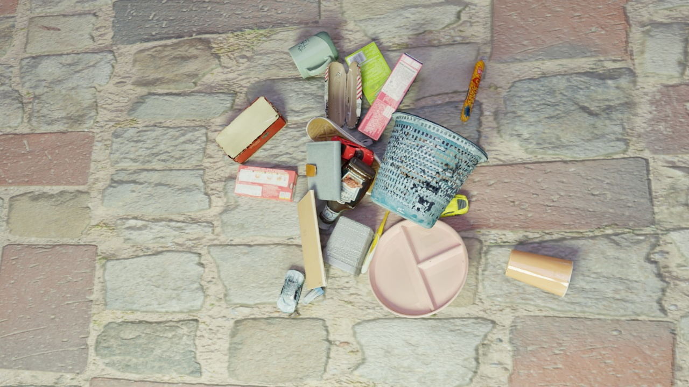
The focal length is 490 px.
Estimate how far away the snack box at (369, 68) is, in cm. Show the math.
Endpoints: (347, 56), (373, 102)
Actual size ≈ 13.1 cm
Size in the image = √((373 − 347)² + (102 − 56)²) = 53 px
Distance from the camera = focal length × actual size ÷ size in the image = 490 × 13.1 ÷ 53 = 121.1 cm
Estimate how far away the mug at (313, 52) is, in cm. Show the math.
Endpoints: (296, 65), (334, 45)
Actual size ≈ 10.8 cm
Size in the image = √((334 − 296)² + (65 − 45)²) = 43 px
Distance from the camera = focal length × actual size ÷ size in the image = 490 × 10.8 ÷ 43 = 123.1 cm
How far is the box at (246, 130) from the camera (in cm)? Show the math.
Endpoints: (225, 153), (275, 108)
Actual size ≈ 17.0 cm
Size in the image = √((275 − 225)² + (153 − 108)²) = 67 px
Distance from the camera = focal length × actual size ÷ size in the image = 490 × 17.0 ÷ 67 = 124.3 cm
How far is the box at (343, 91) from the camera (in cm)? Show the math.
Endpoints: (351, 62), (351, 129)
Actual size ≈ 16.1 cm
Size in the image = 129 − 62 = 67 px
Distance from the camera = focal length × actual size ÷ size in the image = 490 × 16.1 ÷ 67 = 117.7 cm
